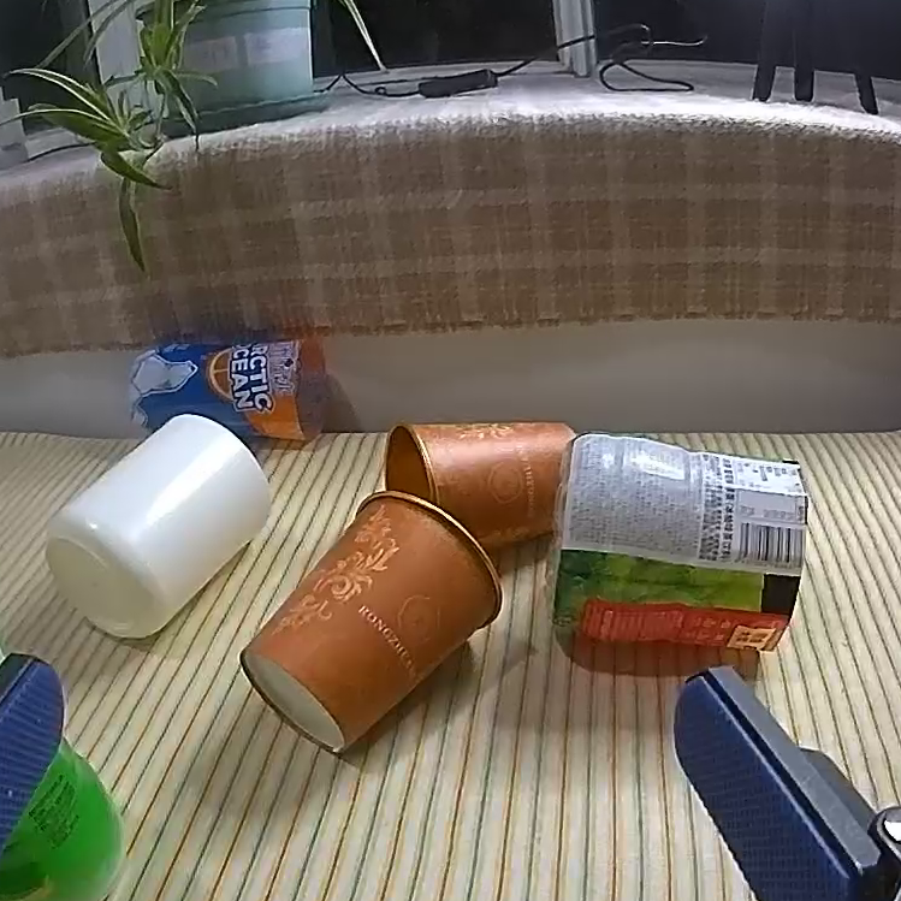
If the robot turns its camera a little to the right, does the white cup located at [187, 501] move toward the middle of the view? Format: JSON
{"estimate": "no"}
If the wrist camera were aimed at the white cup located at [187, 501], which way should it pan to aim at the orange cup located at [407, 582], left or right? Format: JSON
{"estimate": "right"}
